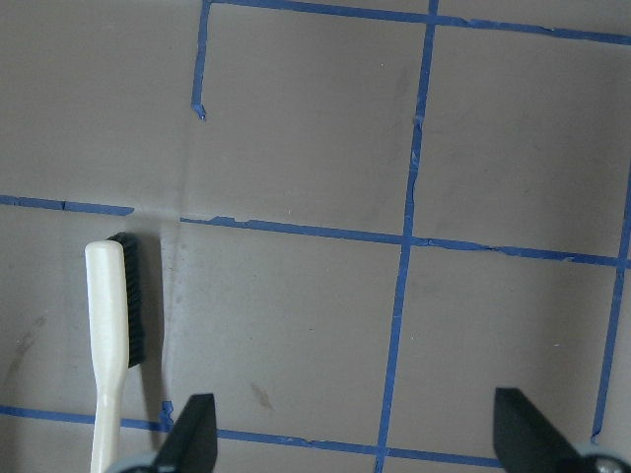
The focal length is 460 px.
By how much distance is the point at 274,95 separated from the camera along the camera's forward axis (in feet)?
1.625

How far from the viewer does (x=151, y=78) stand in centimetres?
49.6

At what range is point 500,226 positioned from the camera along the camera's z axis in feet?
1.642

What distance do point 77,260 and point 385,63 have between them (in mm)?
402

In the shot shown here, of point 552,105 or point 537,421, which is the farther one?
point 552,105

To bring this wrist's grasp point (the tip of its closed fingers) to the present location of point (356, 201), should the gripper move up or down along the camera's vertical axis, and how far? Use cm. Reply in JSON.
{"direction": "up", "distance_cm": 9.6}

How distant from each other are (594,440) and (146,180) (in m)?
0.578

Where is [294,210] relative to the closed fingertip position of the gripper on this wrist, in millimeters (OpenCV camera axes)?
(-37, -86, 342)

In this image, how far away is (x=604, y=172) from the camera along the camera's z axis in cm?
49.6

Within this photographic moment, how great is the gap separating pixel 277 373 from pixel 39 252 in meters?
0.297

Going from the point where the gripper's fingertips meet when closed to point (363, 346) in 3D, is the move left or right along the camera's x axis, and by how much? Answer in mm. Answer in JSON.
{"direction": "right", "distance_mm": 39}

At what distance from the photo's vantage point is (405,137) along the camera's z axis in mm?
496

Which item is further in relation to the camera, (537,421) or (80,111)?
(80,111)

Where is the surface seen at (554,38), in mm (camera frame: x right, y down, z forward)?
(254, -212, 489)

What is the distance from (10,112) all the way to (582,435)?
729 millimetres

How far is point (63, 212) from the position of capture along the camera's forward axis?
50.6 cm

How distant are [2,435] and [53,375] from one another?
0.311 ft

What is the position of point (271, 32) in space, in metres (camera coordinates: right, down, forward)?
(-0.049, -0.220, 0.492)

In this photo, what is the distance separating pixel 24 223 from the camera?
507 mm

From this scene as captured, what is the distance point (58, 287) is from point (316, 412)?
32.1 centimetres

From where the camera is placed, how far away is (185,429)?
123 mm

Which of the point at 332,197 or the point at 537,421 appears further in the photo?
the point at 332,197

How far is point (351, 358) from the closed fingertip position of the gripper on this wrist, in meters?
0.360

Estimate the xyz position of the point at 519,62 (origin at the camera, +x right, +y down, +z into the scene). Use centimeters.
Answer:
(21.6, -18.7, 49.0)

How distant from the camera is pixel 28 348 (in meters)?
0.516
